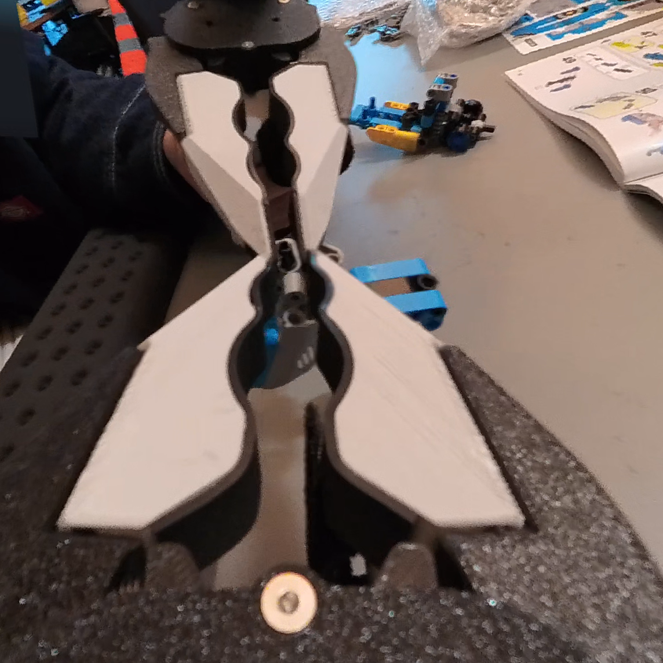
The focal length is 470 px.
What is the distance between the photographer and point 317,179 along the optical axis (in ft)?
0.539

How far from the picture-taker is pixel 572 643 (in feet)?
0.185

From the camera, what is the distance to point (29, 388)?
25.2 centimetres

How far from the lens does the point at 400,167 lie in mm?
337

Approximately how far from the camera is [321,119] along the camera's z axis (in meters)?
0.179

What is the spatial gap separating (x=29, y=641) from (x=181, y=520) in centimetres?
2.1

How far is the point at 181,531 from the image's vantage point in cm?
6.6

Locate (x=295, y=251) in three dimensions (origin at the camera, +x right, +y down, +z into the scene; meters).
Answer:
(-0.013, -0.027, 0.153)

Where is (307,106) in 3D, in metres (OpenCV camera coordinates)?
(-0.011, -0.092, 0.183)

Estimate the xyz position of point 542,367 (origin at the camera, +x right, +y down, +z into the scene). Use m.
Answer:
(0.086, 0.014, 0.204)

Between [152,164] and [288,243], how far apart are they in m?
0.201

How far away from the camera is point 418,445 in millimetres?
77

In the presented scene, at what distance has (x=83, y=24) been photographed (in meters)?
2.686

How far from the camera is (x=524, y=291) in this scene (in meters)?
0.232

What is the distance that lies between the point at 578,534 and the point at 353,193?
11.60 inches
